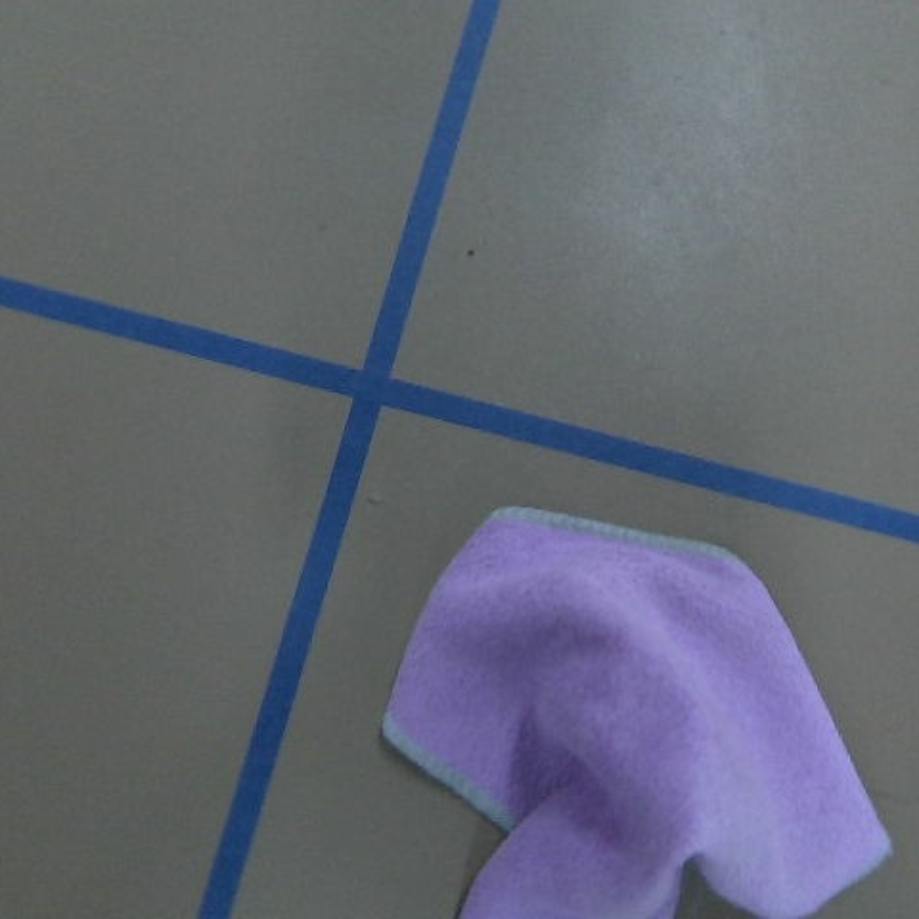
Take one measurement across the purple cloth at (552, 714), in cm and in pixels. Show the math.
Real size ≈ 14.6 cm
Endpoints: (387, 714), (828, 714)
Apparent size = 828 - 387 = 441 px
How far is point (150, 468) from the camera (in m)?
0.304
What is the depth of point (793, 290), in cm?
32.6
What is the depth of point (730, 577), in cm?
30.1
